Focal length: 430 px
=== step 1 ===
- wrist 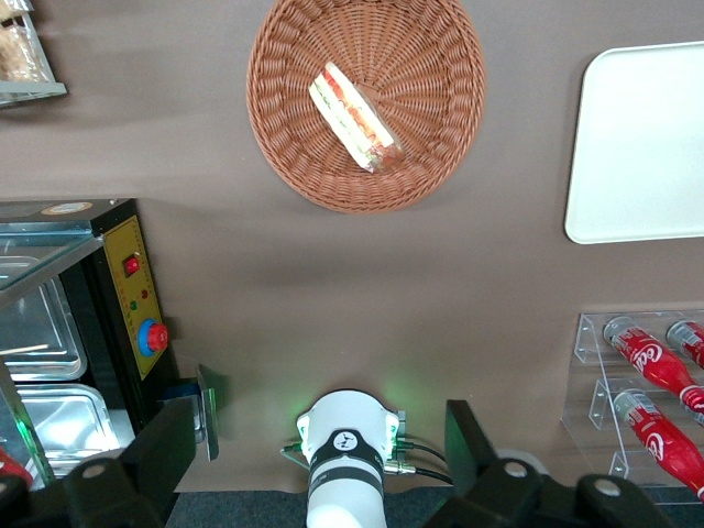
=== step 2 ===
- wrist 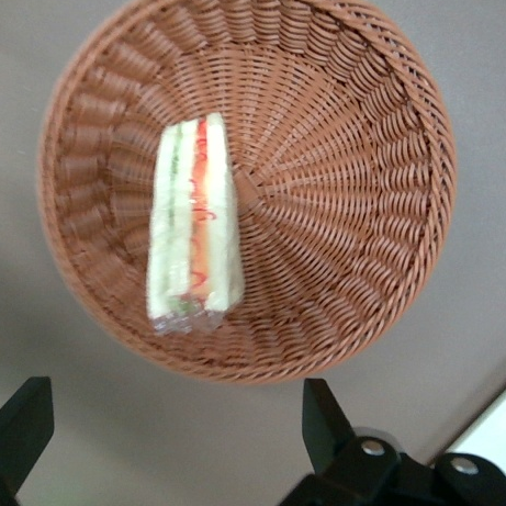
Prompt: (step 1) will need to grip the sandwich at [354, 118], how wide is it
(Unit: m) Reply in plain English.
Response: Somewhere near 0.053 meters.

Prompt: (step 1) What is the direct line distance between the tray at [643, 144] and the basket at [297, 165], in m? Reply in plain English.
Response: About 0.483 meters, straight-line.

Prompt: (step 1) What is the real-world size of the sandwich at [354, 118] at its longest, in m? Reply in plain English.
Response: close to 0.147 meters

